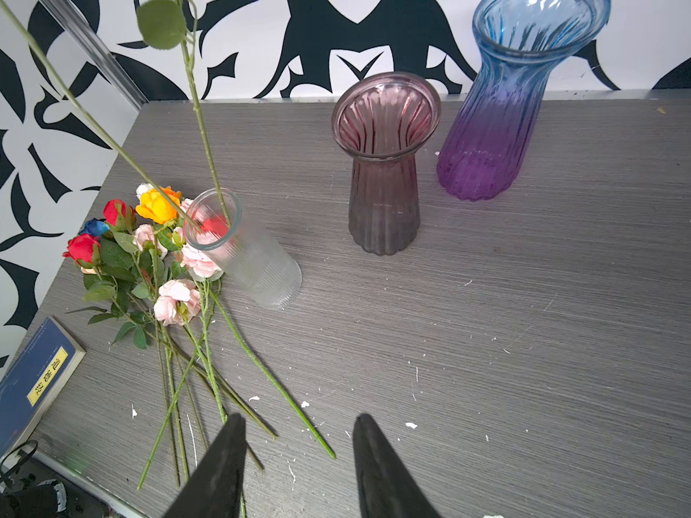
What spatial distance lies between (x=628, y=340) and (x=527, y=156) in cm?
25.9

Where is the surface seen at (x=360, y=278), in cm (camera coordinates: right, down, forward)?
(1.8, 2.9, 44.9)

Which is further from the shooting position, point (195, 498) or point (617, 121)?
point (617, 121)

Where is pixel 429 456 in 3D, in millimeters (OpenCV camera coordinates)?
(95, 218, 359)

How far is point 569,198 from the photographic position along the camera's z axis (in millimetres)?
457

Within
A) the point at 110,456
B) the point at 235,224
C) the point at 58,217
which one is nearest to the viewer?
the point at 235,224

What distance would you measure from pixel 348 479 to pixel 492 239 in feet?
1.165

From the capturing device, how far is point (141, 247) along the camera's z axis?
46.8cm

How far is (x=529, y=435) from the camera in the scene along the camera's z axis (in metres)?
0.360

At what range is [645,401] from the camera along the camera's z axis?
0.364 metres

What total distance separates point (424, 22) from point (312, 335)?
0.490 metres

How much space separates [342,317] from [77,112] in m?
0.736

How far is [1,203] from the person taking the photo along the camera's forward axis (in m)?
0.470

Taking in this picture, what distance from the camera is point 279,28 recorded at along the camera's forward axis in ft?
1.707

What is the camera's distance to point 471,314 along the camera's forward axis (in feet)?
1.355

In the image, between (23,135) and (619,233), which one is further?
(23,135)

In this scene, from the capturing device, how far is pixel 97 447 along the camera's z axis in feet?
1.300

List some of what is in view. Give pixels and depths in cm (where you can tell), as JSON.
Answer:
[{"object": "maroon glass vase", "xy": [382, 179]}, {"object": "blue book", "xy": [30, 385], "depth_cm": 42.9}, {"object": "blue-purple vase", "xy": [497, 112], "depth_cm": 35.0}, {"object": "clear ribbed vase", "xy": [246, 251]}]
